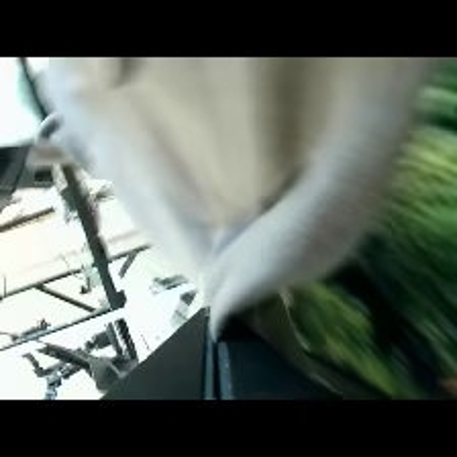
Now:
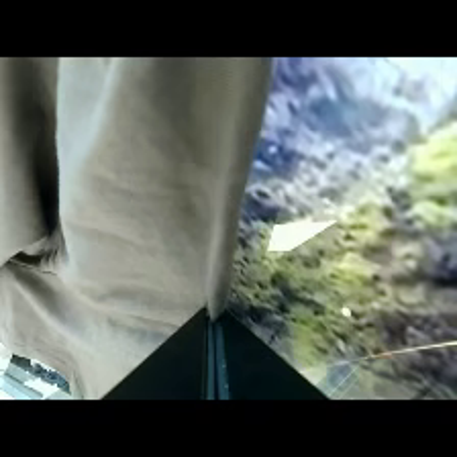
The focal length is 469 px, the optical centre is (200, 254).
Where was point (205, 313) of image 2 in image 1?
on the gripper
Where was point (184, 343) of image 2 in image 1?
on the gripper
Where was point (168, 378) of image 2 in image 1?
on the gripper
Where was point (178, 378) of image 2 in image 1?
on the gripper
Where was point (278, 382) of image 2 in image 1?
on the gripper
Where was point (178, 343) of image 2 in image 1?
on the gripper
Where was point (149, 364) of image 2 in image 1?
on the gripper
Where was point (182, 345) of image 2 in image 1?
on the gripper
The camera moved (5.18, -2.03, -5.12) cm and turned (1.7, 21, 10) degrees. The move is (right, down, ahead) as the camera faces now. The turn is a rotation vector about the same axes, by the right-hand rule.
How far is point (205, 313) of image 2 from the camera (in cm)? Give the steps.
Same point in image 1: it moves with the camera, so can't triangulate
Depth: about 15.9 cm
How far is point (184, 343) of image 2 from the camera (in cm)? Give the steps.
Same point in image 1: it moves with the camera, so can't triangulate
Depth: about 13.1 cm
